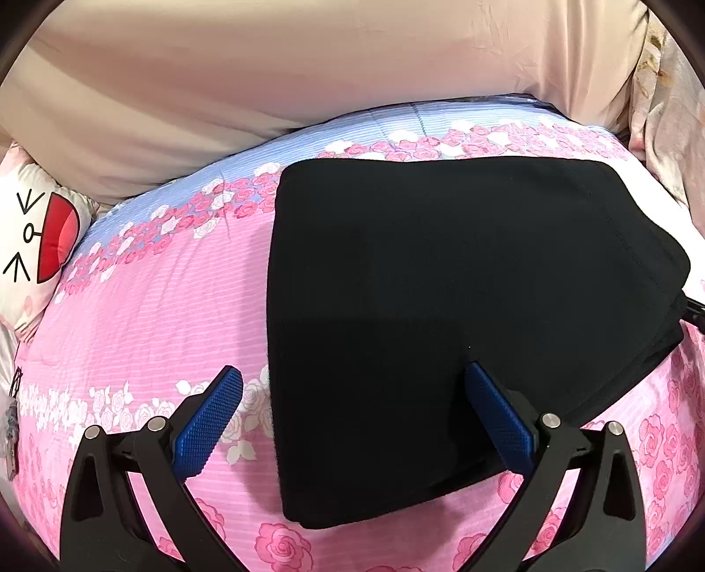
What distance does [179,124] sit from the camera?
0.299 m

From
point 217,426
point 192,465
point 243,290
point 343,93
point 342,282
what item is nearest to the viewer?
point 192,465

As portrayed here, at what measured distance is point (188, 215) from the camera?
0.306 meters

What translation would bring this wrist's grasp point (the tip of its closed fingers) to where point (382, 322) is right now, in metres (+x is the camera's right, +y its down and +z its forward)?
(0.016, -0.017, 0.006)

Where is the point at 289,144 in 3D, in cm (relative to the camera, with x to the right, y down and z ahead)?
(-9.5, -21.9, 36.8)

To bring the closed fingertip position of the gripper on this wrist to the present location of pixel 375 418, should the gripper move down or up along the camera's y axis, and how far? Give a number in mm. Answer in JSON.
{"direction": "down", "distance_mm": 24}

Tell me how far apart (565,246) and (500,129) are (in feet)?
0.904

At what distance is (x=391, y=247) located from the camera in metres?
0.162

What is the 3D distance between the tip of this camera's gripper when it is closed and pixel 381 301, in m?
0.034

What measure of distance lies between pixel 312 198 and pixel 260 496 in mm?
200

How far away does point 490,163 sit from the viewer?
0.212 m

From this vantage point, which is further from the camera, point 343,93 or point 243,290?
point 343,93

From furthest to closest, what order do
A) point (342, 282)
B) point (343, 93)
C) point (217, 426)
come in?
1. point (343, 93)
2. point (342, 282)
3. point (217, 426)

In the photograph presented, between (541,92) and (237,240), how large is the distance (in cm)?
58.2

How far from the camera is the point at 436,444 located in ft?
0.339

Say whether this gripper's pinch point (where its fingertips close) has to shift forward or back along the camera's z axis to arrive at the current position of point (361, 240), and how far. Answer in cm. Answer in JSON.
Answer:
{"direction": "forward", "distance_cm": 3.6}

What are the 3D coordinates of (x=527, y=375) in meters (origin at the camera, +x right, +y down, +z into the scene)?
(0.092, 0.047, 0.115)

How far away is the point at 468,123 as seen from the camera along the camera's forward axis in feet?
1.096

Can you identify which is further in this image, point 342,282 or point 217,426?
point 342,282

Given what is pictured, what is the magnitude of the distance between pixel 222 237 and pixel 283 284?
153 mm

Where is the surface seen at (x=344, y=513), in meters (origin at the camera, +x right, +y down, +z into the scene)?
(-0.003, 0.099, 0.088)

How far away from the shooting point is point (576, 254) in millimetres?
150

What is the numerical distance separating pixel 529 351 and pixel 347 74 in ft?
1.198

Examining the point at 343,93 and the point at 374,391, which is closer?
the point at 374,391

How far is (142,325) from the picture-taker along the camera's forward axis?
0.203 m

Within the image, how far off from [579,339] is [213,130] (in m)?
0.498

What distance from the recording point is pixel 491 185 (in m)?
0.193
